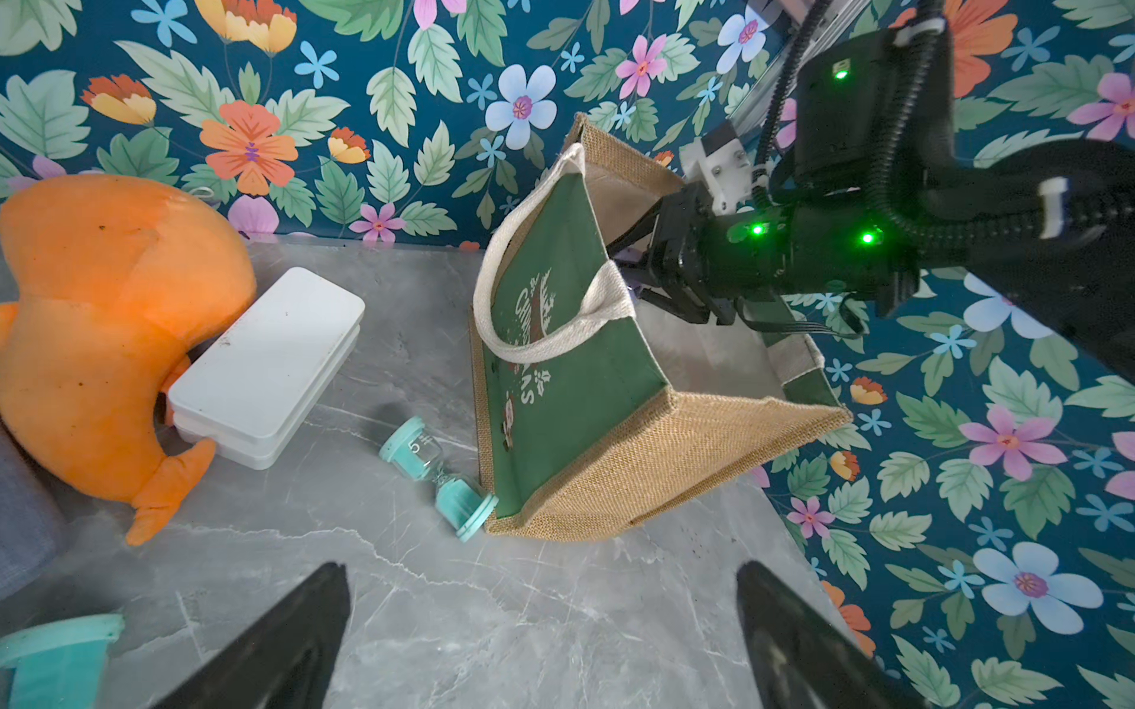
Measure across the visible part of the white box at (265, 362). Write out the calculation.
Real size: about 13.8 cm
Edge pixels: (213, 439), (323, 279)
Size in the image = sqrt((323 - 213)^2 + (439 - 279)^2) = 194 px
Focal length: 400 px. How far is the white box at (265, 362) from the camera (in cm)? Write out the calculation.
Depth = focal length * real size / size in the image = 400 * 13.8 / 194 = 28.5 cm
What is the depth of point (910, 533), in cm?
52.2
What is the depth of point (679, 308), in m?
0.32
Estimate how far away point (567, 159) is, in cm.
27.6
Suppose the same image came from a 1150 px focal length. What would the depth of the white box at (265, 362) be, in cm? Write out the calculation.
Depth = focal length * real size / size in the image = 1150 * 13.8 / 194 = 81.8 cm
